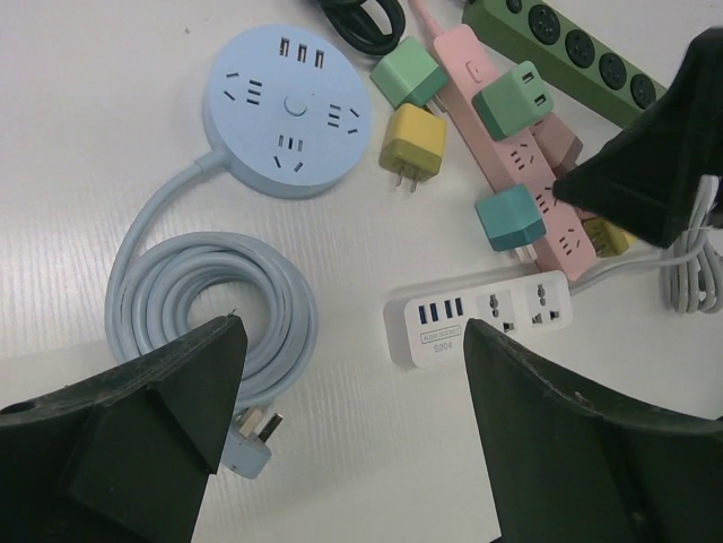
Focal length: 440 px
### If the picture were mirrored top-to-bottom, would the white power strip then sit nearer the top edge than the yellow plug at 412,149?
(a) yes (b) no
(a) yes

### To shrink the gap between the white power strip and the round blue socket hub, which way in the picture should the white power strip be slid, left or right?
(a) right (b) left
(b) left

### To move the view from the round blue socket hub over to the white power strip, should the frame pan right or left?
(a) right (b) left
(a) right

### Would a rightward sideways sweep of the gripper, in the camera's view, be the direction that could clip the teal plug at 511,217?
(a) no (b) yes
(b) yes

